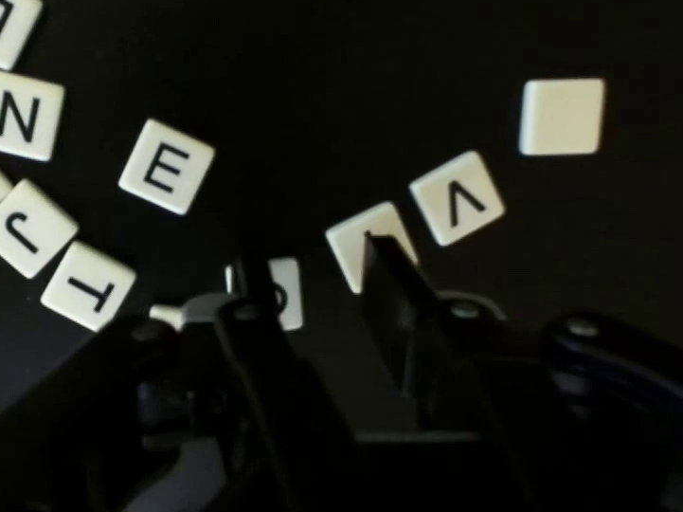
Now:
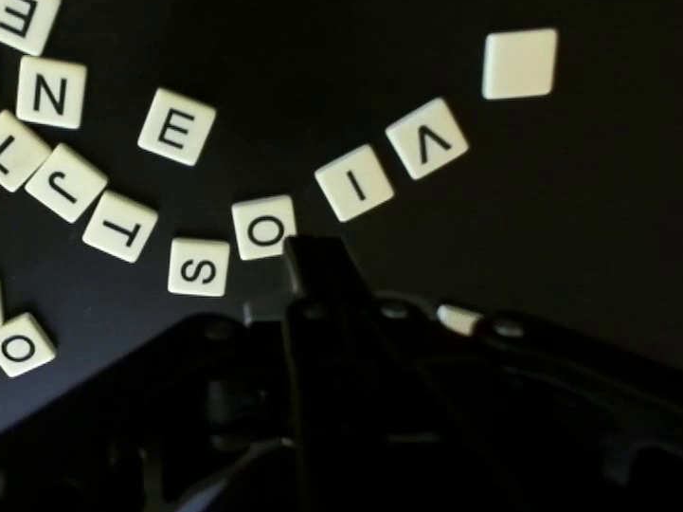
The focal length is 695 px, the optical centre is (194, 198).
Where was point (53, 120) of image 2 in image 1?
[19, 149]
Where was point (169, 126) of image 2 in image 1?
[158, 164]
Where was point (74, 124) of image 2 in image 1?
[44, 156]
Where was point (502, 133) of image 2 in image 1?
[543, 196]
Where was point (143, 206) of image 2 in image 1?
[118, 262]
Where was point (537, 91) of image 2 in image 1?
[582, 149]
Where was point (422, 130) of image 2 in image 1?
[453, 187]
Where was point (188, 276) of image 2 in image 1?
hidden
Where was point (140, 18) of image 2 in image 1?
[133, 34]
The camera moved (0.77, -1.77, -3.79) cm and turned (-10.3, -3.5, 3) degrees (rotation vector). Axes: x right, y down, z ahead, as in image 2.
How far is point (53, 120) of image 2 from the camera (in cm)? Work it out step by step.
Match in image 1: (19, 149)
Lens distortion: small
Without the rotation = (19, 149) rotated by (10.3, 3.5, -3) degrees = (54, 30)
Parallax in y = 30 - 120 = -90 px
Pixels from centre = 30 - 198 = -168 px
Depth = (focal length * move down - pixels from centre * move ahead) / parallax = (695 * (-1.77) - (-168) * (-3.79)) / (-90) = (-1230.15 - 636.72) / (-90) = -1866.87 / (-90) = 20.7 cm
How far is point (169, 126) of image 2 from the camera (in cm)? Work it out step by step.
Match in image 1: (158, 164)
Lens distortion: small
Without the rotation = (158, 164) rotated by (10.3, 3.5, -3) degrees = (195, 37)
Parallax in y = 37 - 126 = -89 px
Pixels from centre = 37 - 198 = -161 px
Depth = (focal length * move down - pixels from centre * move ahead) / parallax = (695 * (-1.77) - (-161) * (-3.79)) / (-89) = (-1230.15 - 610.19) / (-89) = -1840.34 / (-89) = 20.7 cm
